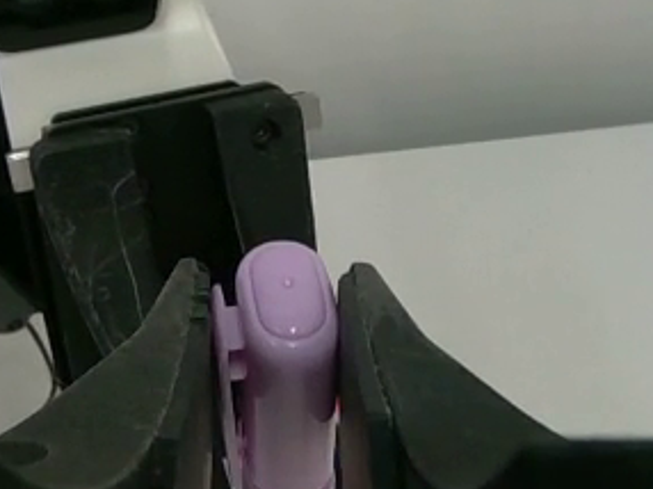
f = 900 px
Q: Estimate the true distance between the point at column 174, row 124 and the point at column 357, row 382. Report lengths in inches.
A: 4.9 in
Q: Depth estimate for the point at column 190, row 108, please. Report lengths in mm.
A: 214 mm
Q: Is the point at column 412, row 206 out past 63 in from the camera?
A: nope
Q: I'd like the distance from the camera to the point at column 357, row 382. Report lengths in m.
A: 0.105 m
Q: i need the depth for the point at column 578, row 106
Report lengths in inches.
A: 37.5 in
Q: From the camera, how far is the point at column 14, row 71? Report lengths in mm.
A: 211 mm
